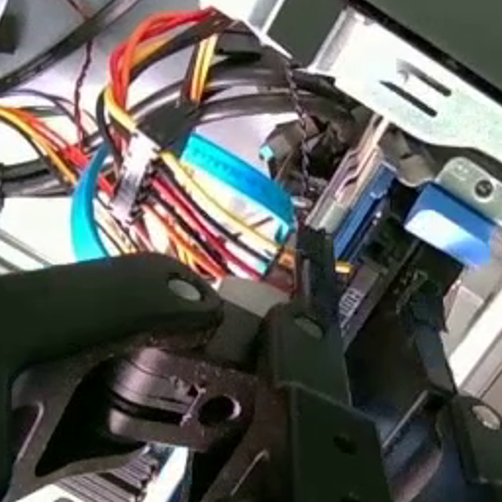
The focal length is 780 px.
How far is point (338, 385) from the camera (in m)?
0.110
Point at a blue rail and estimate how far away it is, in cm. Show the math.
Pixel: (444, 222)
Edge pixels: (414, 203), (491, 250)
Size in the image = sqrt((491 - 414)**2 + (250 - 203)**2) = 90 px
Actual size ~ 1.7 cm
Distance from the camera = focal length * actual size / size in the image = 780 * 1.7 / 90 = 14.7 cm
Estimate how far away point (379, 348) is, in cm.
14.9
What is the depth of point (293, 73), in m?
0.227
